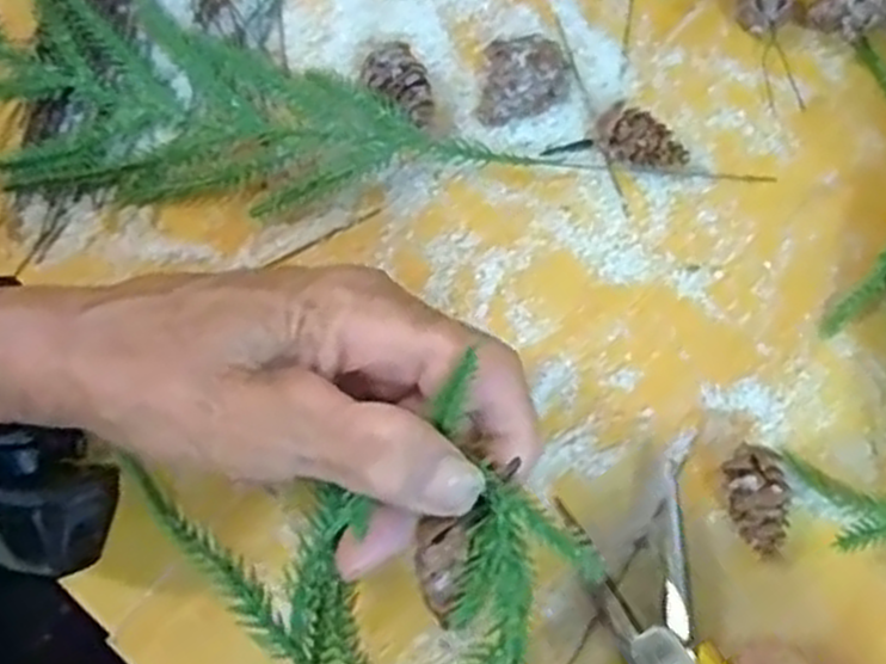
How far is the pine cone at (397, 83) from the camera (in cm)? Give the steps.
Edges: (363, 61), (435, 112)
Actual size ≈ 3.4 cm
Size in pixels = sqrt((435 - 363)^2 + (112 - 61)^2) = 88 px
Focal length ≈ 950 px
Depth = focal length * actual size / size in pixels = 950 * 3.4 / 88 = 36.7 cm
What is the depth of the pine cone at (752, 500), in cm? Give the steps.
Edges: (741, 445), (777, 555)
Actual size ≈ 3.8 cm
Size in pixels = sqrt((777 - 741)^2 + (555 - 445)^2) = 116 px
Depth = focal length * actual size / size in pixels = 950 * 3.8 / 116 = 31.1 cm
